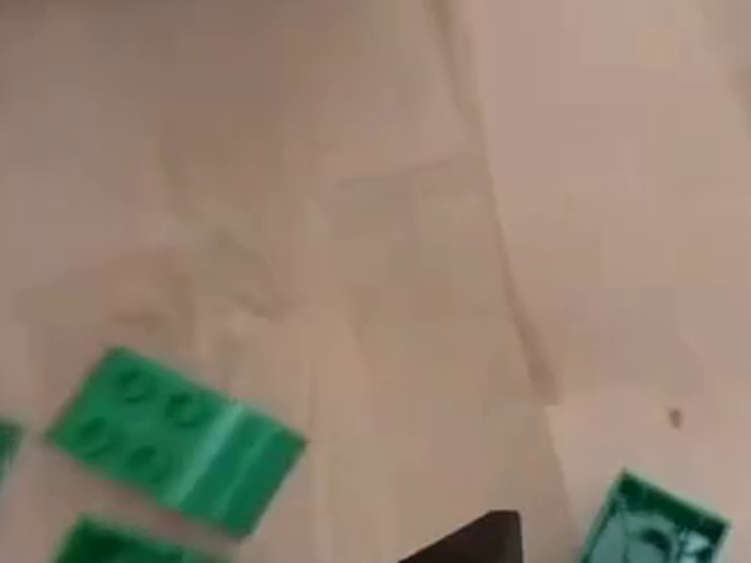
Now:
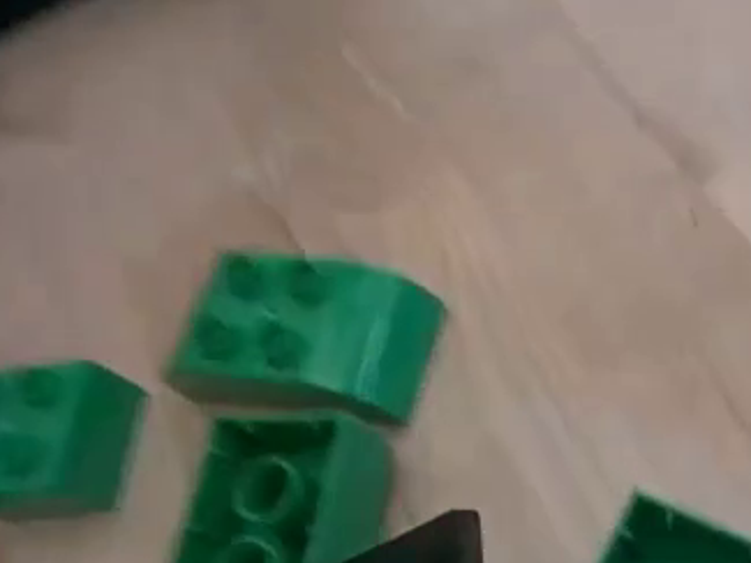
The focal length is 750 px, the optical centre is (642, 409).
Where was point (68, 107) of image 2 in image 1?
[2, 82]
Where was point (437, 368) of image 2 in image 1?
[283, 493]
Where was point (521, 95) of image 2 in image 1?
[427, 252]
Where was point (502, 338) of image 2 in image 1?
[343, 484]
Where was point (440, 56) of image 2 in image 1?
[370, 180]
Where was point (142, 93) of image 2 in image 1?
[82, 99]
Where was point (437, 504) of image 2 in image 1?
out of view
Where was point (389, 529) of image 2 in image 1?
out of view
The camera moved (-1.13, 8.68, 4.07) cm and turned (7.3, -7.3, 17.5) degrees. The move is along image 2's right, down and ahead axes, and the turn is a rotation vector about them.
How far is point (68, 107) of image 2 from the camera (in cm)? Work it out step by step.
Match in image 1: (2, 82)
Lens distortion: too large to triangulate
Estimated depth ≈ 24.0 cm
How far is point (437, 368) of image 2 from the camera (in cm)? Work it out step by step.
Match in image 1: (283, 493)
Lens distortion: small
With the camera's turn undone = (283, 493) rotated by (-7.3, 7.3, -17.5) degrees = (439, 673)
Parallax in y = 673 - 368 = 305 px
Pixels from centre = 673 - 409 = 264 px
Depth = (focal length * move down - pixels from centre * move ahead) / parallax = (750 * 8.68 - 264 * 4.07) / 305 = (6510 - 1074.48) / 305 = 5435.52 / 305 = 17.8 cm
